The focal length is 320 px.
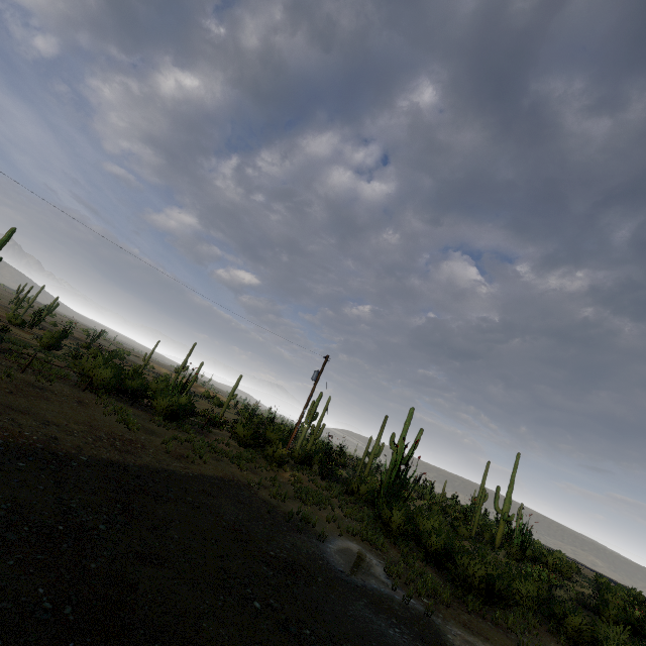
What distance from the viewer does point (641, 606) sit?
30.2m

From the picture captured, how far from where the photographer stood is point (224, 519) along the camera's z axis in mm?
8594

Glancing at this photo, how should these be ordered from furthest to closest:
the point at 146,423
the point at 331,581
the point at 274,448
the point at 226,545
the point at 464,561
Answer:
the point at 274,448 > the point at 146,423 > the point at 464,561 > the point at 331,581 > the point at 226,545

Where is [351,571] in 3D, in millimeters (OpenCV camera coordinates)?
(852, 7372, 9570)

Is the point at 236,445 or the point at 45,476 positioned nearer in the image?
the point at 45,476

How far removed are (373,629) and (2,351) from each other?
2199cm

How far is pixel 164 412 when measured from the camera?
58.6 ft

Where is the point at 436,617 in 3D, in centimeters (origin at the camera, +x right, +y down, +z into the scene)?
(325, 842, 924)

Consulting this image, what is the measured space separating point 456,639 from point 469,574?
3.86m

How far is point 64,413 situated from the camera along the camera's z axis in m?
11.4

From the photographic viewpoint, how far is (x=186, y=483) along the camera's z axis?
10.2 metres

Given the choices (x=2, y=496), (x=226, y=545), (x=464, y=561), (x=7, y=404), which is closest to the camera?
(x=2, y=496)

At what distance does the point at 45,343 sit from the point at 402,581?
3611 centimetres

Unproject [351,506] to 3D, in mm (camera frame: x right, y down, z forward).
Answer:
(1688, 10750, 18953)

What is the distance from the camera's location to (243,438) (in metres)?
20.8

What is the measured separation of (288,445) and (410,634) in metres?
14.5

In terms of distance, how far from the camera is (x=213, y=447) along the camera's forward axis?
54.4 feet

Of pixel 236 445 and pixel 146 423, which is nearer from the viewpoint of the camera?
pixel 146 423

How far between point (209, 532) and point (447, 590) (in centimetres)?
949

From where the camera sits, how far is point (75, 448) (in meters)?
8.70

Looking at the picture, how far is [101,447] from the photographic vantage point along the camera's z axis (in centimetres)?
981

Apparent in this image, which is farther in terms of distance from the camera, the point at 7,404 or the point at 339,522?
the point at 339,522

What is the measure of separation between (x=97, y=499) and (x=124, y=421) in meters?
8.28
